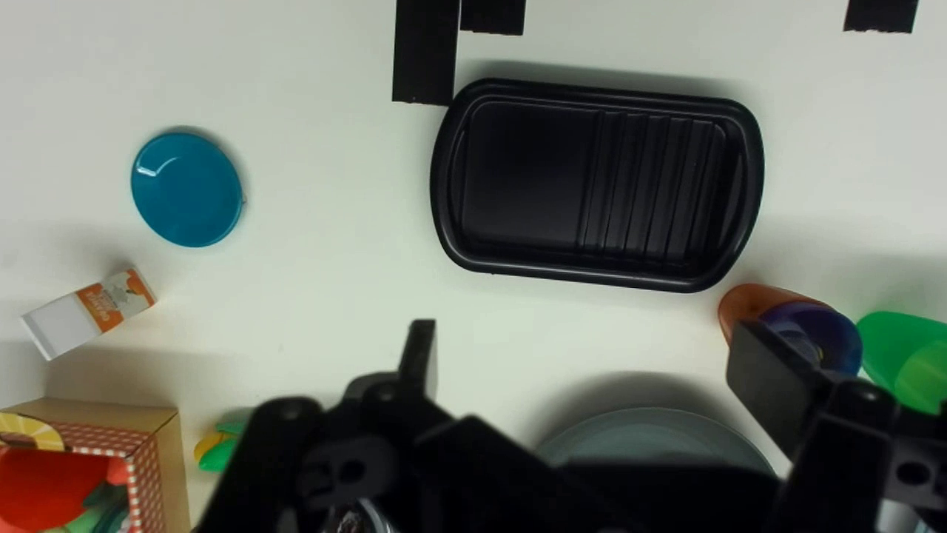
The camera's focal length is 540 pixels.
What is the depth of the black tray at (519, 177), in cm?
41.9
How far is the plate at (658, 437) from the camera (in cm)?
45.9
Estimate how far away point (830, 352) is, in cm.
37.8
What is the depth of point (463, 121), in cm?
42.4
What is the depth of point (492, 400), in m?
0.516
